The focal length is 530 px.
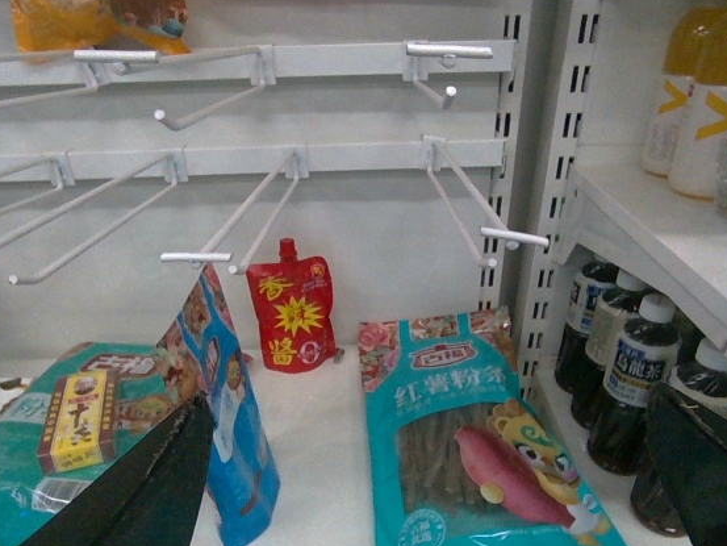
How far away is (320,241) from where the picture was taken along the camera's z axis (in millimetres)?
655

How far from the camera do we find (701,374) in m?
0.442

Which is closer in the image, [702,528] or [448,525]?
[702,528]

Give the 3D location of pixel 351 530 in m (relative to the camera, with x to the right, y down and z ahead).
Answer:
(-0.011, 0.231, 0.458)

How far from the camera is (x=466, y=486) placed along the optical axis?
44.9cm

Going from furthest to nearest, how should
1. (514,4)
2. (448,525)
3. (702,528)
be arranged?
(514,4) > (448,525) > (702,528)

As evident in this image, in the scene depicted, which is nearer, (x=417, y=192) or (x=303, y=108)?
(x=303, y=108)

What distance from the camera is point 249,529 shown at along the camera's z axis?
44.0cm

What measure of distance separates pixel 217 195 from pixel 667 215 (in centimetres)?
47.0

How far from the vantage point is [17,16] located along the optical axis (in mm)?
486

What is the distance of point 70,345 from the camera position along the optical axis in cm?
71.5

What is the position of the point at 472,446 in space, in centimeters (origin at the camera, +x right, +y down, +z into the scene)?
(10.1, 16.3, 48.1)

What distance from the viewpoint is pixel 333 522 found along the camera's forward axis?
1.528 ft

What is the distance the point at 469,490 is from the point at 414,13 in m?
0.464

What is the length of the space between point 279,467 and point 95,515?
49.3 cm

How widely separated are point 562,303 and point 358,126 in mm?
358

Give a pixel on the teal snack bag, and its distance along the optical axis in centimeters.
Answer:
(487, 472), 45.5 centimeters

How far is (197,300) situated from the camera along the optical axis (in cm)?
41.1
